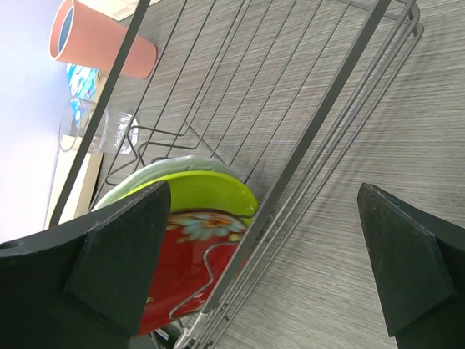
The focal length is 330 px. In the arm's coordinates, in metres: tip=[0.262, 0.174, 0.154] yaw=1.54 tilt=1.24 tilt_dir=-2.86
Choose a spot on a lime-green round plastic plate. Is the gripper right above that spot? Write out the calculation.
Lime-green round plastic plate: at (195, 189)
Going straight down, the gripper lands at: (383, 208)
Offset right in the picture: about -0.110 m
Offset up in the picture: about 0.014 m
Picture right, in the arm's axes = (cos(yaw), sin(yaw)) = (cos(1.54), sin(1.54)) = (0.031, 1.000)
Picture up, in the arm's axes = (-sin(yaw), cos(yaw)) = (-1.000, 0.031)
Move = offset right * picture right + offset up * picture up = -0.110 * (0.031, 1.000) + 0.014 * (-1.000, 0.031) = (-0.017, -0.110) m
Goal = tip + move = (0.262, 0.174) + (-0.017, -0.110) = (0.245, 0.064) m
Length of the move = sqrt((-0.017)^2 + (-0.110)^2) = 0.111 m
Lined up (within 0.02 m)? 0.111 >= 0.02, so no
